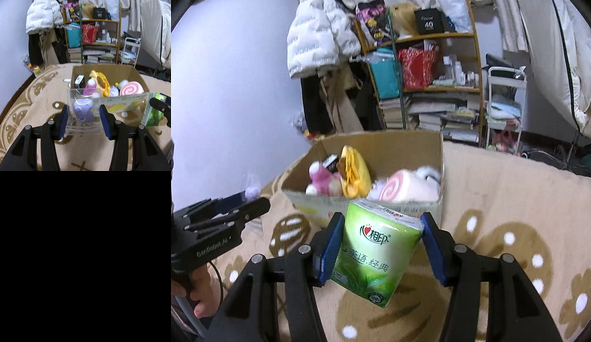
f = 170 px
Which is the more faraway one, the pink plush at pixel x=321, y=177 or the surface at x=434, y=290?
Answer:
The pink plush at pixel x=321, y=177
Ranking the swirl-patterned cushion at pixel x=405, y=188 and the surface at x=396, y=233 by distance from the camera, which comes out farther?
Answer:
The swirl-patterned cushion at pixel x=405, y=188
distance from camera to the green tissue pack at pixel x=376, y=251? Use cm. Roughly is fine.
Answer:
9 centimetres
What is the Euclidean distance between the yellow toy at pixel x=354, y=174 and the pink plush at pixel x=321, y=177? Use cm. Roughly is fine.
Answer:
5 centimetres
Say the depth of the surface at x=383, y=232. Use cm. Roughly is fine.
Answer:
9 centimetres
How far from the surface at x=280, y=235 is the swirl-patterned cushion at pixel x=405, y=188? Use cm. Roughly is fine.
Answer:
30 centimetres
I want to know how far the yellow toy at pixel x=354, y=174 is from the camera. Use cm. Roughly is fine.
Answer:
27 centimetres
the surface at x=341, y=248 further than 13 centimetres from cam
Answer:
No
